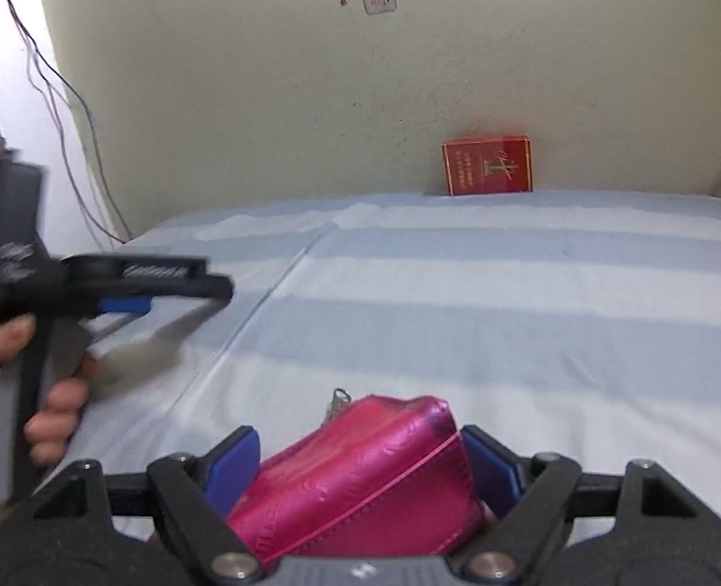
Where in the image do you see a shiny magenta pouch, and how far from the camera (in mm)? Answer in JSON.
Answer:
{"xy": [364, 494], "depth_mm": 102}

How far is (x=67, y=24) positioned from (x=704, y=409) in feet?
2.907

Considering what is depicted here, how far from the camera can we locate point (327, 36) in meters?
0.417

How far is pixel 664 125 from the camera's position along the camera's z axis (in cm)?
33.1

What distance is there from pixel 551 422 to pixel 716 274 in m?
0.179

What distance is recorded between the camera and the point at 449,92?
16.03 inches

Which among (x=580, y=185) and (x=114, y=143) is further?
(x=114, y=143)

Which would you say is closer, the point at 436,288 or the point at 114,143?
the point at 436,288

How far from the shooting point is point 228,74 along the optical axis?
1.574 feet

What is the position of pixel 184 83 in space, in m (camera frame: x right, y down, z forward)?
(-0.234, -0.288, 0.506)

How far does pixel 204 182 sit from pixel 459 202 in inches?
14.53

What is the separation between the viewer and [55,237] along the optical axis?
610mm

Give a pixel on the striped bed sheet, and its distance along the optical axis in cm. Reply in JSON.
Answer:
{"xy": [499, 306], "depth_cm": 23.6}

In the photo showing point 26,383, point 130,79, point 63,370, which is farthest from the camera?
point 130,79

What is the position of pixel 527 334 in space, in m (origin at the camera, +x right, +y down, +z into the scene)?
(0.085, 0.020, 0.210)

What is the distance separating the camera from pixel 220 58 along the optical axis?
47.1 centimetres

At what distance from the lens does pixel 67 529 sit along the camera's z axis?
5.3 centimetres

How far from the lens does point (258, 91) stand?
48.1 centimetres
